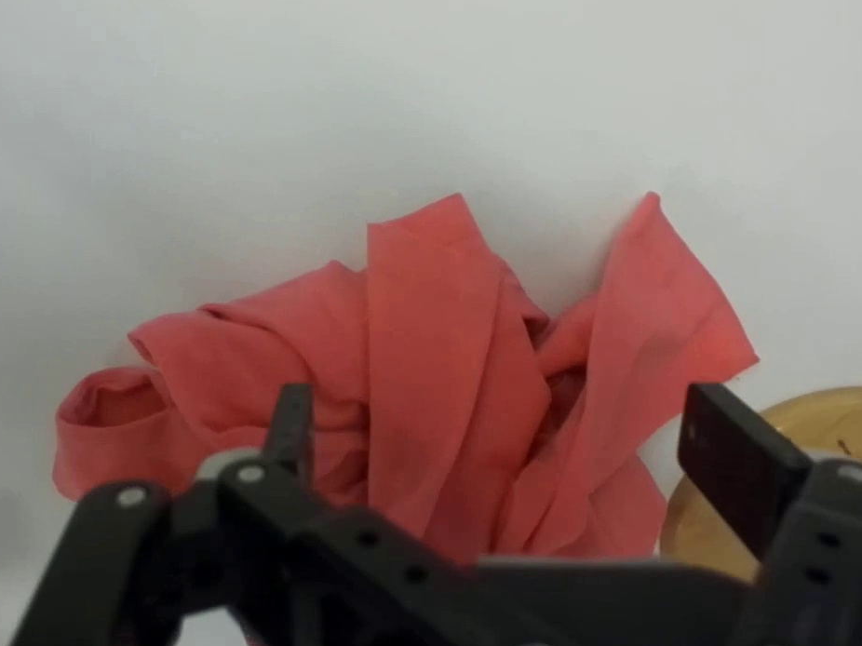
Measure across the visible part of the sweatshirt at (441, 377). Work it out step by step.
Physical span ≈ 29.2 cm
Endpoints: (83, 379), (734, 376)
Apparent span = sqrt((734 - 83)^2 + (379 - 376)^2) = 651 px
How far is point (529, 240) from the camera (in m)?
0.295
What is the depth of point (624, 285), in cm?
27.1
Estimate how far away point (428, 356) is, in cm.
25.7
